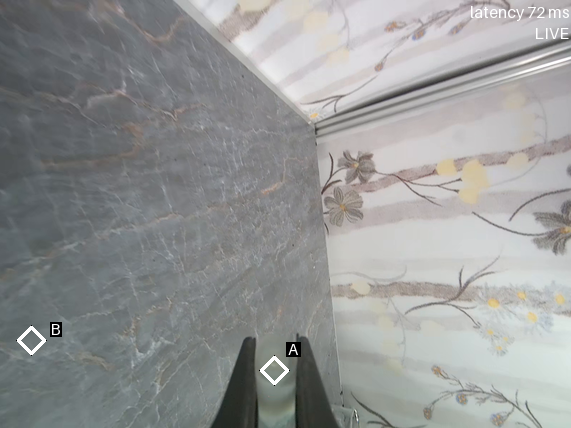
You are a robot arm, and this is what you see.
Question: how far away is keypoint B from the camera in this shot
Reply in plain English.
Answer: Keypoint B sits 125mm from the camera.

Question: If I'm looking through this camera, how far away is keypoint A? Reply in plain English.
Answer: The camera sees keypoint A at a depth of 76mm.

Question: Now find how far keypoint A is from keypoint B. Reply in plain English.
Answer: In the real scene, keypoint B and keypoint A are separated by 144mm, point to point.

